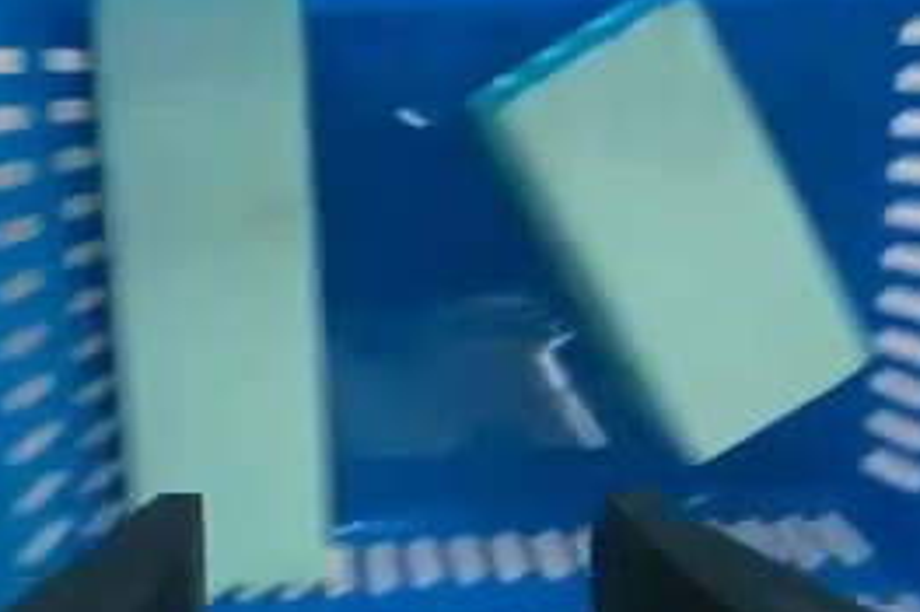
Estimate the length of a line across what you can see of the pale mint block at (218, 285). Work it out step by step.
True size ≈ 3.0 cm
Opposite edges: (112, 292), (318, 279)
Size in the image = √((318 - 112)² + (292 - 279)²) = 206 px
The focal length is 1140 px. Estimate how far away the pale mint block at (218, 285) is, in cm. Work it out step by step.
Distance = focal length · true size / size in the image = 1140 · 3.0 / 206 = 16.6 cm
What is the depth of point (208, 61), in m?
0.16
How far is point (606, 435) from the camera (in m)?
0.20
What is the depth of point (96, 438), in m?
0.17
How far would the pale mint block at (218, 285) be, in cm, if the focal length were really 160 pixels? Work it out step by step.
Distance = focal length · true size / size in the image = 160 · 3.0 / 206 = 2.3 cm
